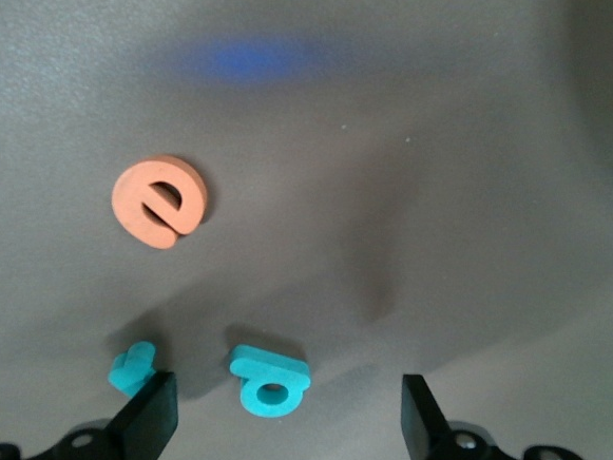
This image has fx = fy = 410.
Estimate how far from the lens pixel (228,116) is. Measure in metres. Somewhere near 0.120 metres.
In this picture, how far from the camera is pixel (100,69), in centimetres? 11.2 centimetres.
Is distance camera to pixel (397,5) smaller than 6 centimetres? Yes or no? no
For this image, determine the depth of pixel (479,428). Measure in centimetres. It's 18.4 centimetres away.
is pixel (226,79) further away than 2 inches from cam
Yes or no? yes
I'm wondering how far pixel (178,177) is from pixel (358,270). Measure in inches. Around 2.7 inches, point to point.
